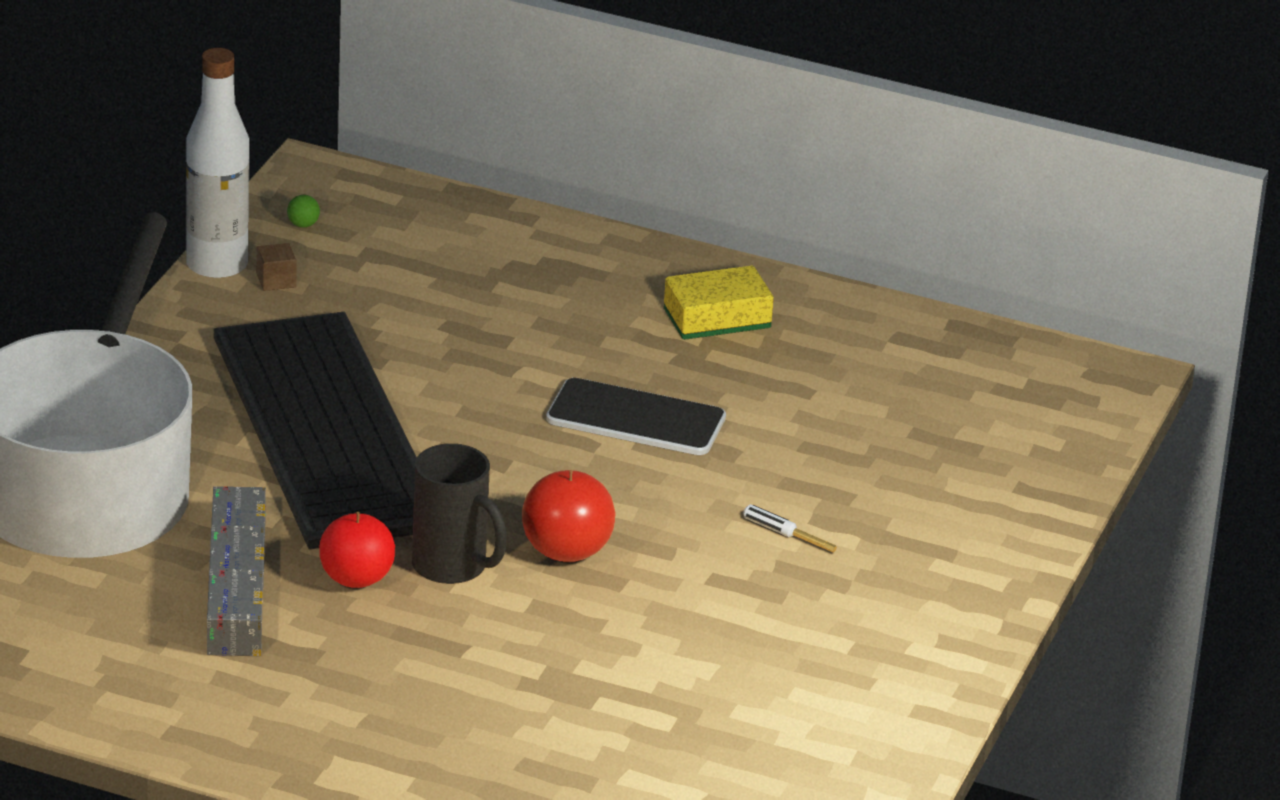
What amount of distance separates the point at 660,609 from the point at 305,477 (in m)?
0.361

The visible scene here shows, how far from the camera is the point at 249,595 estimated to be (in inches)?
172.15

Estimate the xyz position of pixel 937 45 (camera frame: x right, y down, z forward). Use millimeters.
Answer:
(400, -476, 6729)

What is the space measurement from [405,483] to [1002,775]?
3.480ft

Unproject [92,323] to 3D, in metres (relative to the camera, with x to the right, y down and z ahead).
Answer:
(-0.662, -0.093, 6.055)

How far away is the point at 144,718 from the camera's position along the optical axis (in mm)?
4284

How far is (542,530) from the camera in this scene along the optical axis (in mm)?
4468

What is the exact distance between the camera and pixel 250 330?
187.65 inches

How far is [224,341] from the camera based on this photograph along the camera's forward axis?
475.4 cm

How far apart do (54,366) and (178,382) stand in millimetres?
126

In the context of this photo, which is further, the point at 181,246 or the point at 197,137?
the point at 181,246

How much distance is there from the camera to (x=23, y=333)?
6029mm

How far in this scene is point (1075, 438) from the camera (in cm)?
471.6

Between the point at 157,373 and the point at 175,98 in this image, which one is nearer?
the point at 157,373

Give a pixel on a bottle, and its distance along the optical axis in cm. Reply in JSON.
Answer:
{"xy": [217, 175], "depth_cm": 480.9}

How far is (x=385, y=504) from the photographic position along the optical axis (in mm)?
4538

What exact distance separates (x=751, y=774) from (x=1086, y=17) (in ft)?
8.973

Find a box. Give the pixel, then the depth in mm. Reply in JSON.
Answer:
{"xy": [236, 571], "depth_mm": 4401}

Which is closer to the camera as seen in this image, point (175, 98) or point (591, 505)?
point (591, 505)
